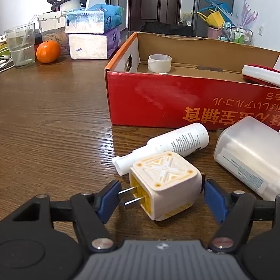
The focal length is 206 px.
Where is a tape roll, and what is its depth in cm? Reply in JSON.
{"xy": [159, 63], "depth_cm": 37.3}
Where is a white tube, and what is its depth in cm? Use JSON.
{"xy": [178, 140], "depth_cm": 19.2}
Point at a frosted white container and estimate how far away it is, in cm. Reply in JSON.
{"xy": [258, 158], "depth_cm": 16.3}
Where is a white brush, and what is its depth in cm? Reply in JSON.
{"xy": [276, 79], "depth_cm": 24.7}
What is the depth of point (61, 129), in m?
0.24
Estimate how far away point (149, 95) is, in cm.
21.8
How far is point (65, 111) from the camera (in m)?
0.27
